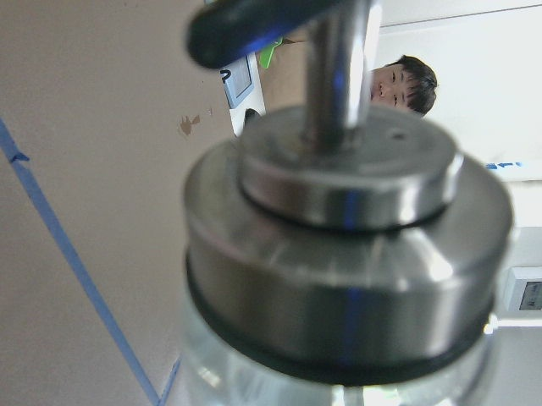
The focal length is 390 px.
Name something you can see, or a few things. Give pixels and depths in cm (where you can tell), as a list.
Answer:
- blurred silver cap (339, 254): 19.7 cm
- person (398, 81)

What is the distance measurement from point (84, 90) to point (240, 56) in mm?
179

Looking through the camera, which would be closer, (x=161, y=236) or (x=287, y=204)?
(x=287, y=204)

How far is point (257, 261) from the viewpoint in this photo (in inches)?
7.54

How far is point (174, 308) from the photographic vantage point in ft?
1.34

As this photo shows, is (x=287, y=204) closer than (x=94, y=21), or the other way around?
(x=287, y=204)

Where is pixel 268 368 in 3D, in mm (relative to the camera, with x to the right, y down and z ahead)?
(-2, 87, 204)

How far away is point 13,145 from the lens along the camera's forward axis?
22.7cm

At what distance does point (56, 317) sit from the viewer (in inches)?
9.86

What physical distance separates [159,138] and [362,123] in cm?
23.7

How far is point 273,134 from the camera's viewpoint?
240mm

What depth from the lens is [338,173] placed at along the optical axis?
21.0 centimetres

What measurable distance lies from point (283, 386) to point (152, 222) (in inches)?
8.66

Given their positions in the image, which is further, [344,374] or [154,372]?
[154,372]

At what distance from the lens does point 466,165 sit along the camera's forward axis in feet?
1.18

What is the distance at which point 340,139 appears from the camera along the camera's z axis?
0.23 m

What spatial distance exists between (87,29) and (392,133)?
240 millimetres

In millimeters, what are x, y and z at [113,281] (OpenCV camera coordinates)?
(-126, 63, 310)
